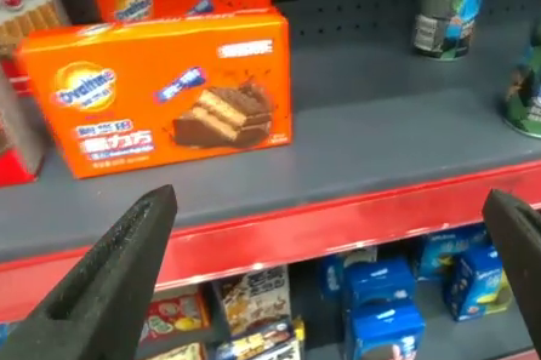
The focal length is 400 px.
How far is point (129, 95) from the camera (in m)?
0.273
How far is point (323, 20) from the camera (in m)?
0.496
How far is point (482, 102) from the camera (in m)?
0.395
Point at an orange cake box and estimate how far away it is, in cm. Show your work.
Location: (161, 91)
Endpoints: (40, 107), (287, 76)
Span in pixels = √((287 − 40)² + (107 − 76)²) = 249 px
Physical span ≈ 17.0 cm
Distance from the camera = focal length × physical span ÷ span in pixels = 400 × 17.0 ÷ 249 = 27.3 cm
